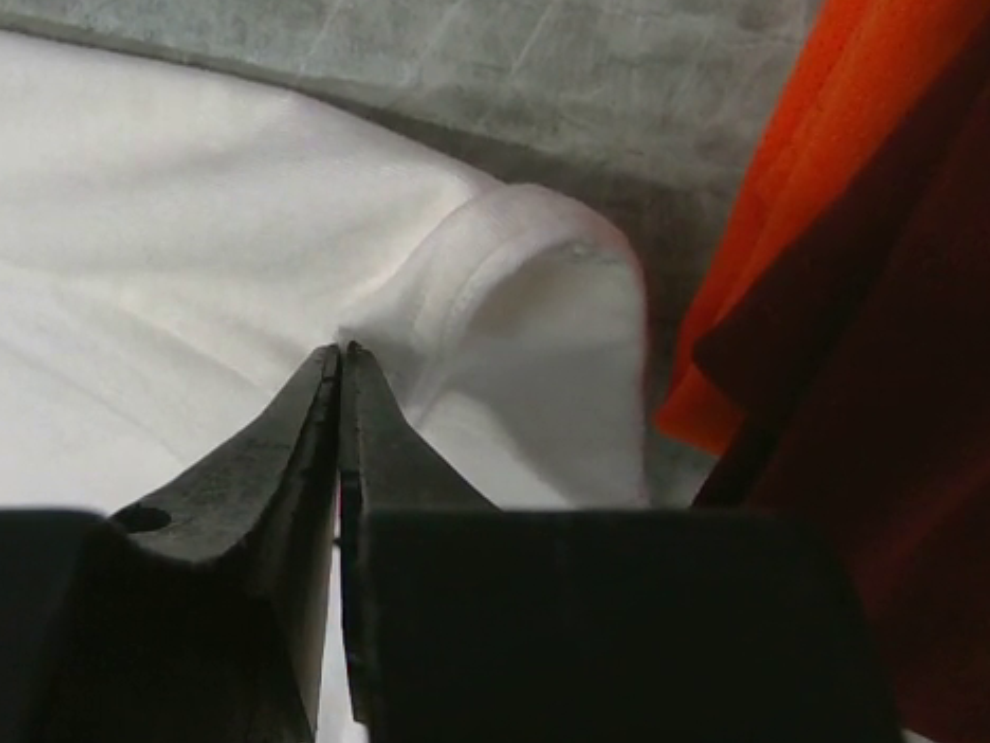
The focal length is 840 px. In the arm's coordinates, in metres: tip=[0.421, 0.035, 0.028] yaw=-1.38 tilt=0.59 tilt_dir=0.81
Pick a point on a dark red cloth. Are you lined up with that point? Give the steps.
Dark red cloth: pixel (874, 358)
Going straight down, the gripper lands at: (364, 342)
Offset right in the image ≈ 0.074 m
Offset up in the image ≈ 0.034 m
Image right, in the arm's axes = (cos(yaw), sin(yaw)) = (cos(-1.38), sin(-1.38)) = (0.190, -0.982)
Image up, in the arm's axes = (-sin(yaw), cos(yaw)) = (0.982, 0.190)
Move = offset right * image right + offset up * image up = 0.074 * (0.190, -0.982) + 0.034 * (0.982, 0.190) = (0.047, -0.066) m
New position = tip + move = (0.421, 0.035) + (0.047, -0.066) = (0.468, -0.031) m
Length of the move = sqrt(0.047^2 + (-0.066)^2) = 0.081 m
Lined up (within 0.02 m)? 0.081 >= 0.02, so no
